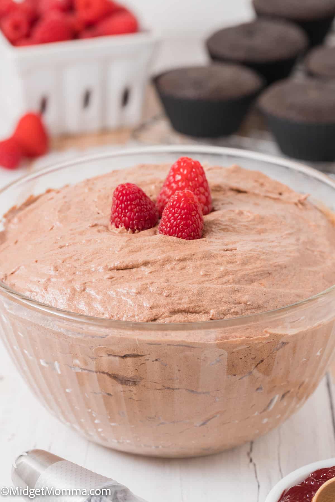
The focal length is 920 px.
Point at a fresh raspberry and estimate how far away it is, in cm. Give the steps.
Location: (186, 181)
Endpoints: (164, 181), (209, 186)
Size in the image = √((209 - 164)² + (186 - 181)²) = 45 px
Physical size ≈ 2.0 cm
Distance = focal length × physical size / size in the image = 920 × 2.0 / 45 = 40.9 cm
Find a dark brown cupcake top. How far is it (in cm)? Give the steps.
Location: (210, 82)
Endpoints: (156, 82), (261, 81)
Size in the image = √((261 - 156)² + (82 - 81)²) = 105 px
Physical size ≈ 7.0 cm
Distance = focal length × physical size / size in the image = 920 × 7.0 / 105 = 61.3 cm
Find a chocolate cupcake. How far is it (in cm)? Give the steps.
Location: (208, 97)
Endpoints: (162, 102), (259, 91)
Size in the image = √((259 - 162)² + (102 - 91)²) = 98 px
Physical size ≈ 6.5 cm
Distance = focal length × physical size / size in the image = 920 × 6.5 / 98 = 61.0 cm
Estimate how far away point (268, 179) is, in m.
0.442
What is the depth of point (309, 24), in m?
0.733
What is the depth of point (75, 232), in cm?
40.4
